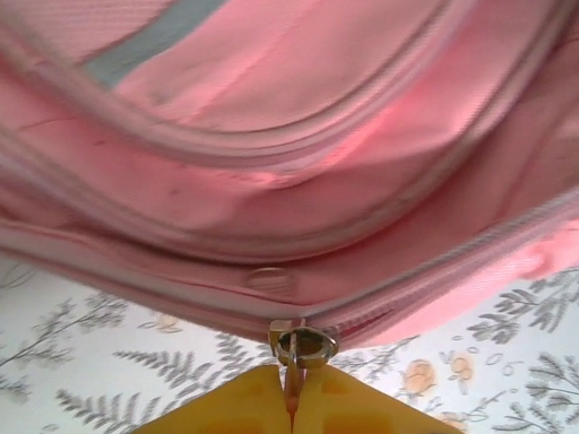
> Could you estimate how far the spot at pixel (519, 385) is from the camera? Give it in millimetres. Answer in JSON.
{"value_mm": 251}
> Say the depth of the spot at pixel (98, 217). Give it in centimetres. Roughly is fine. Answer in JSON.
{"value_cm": 10}
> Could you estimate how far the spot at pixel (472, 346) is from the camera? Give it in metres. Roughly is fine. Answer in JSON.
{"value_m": 0.25}
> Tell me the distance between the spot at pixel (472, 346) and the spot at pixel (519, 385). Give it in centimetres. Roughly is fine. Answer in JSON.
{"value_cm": 4}
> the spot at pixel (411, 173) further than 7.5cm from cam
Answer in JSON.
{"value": true}
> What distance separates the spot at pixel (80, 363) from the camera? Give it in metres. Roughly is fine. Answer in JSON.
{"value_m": 0.20}
